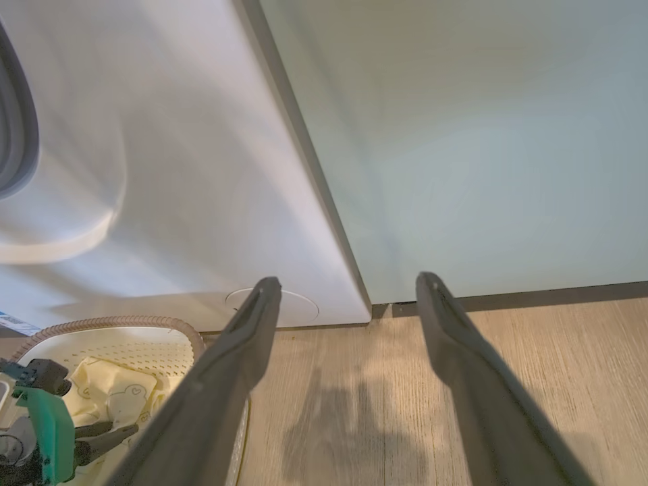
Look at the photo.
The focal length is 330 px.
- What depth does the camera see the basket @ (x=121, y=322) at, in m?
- 0.393 metres, roughly.
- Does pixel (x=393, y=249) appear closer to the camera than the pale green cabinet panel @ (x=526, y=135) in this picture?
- No.
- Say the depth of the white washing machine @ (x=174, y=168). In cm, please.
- Looks like 23.2 centimetres.
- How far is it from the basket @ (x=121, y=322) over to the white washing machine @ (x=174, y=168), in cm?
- Best guess: 25.2 centimetres.
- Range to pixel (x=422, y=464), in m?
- About 0.340 metres from the camera.
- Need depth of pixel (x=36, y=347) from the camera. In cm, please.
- Its depth is about 42.3 centimetres.
